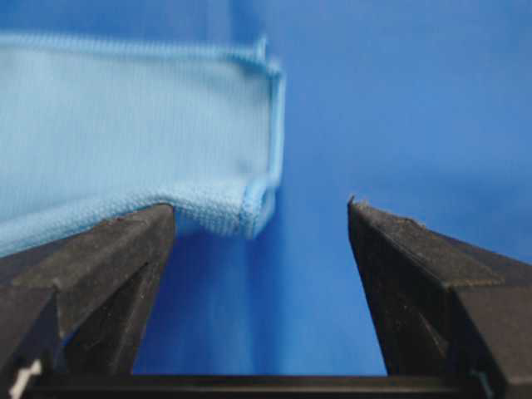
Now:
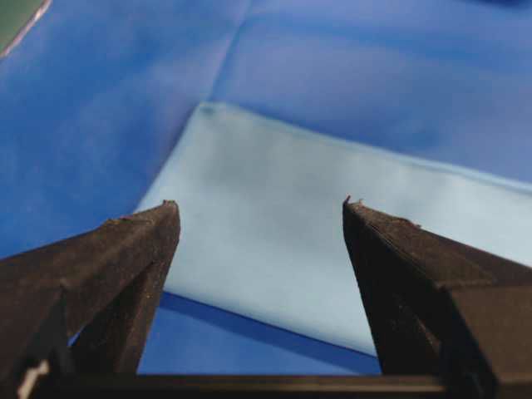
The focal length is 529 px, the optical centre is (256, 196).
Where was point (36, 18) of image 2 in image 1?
out of view
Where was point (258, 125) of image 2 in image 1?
out of view
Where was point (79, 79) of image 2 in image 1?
out of view
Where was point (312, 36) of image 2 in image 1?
out of view
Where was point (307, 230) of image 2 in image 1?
out of view
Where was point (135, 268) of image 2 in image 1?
on the gripper
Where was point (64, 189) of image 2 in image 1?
out of view
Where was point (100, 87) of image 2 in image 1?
out of view
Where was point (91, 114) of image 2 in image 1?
out of view
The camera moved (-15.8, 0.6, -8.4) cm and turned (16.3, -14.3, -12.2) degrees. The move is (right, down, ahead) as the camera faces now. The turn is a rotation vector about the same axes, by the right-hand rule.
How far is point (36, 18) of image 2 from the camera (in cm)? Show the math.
Same point in image 1: out of view, so can't triangulate
Depth ≈ 47.1 cm
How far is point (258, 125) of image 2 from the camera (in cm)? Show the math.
Same point in image 1: out of view, so can't triangulate
Depth ≈ 39.5 cm
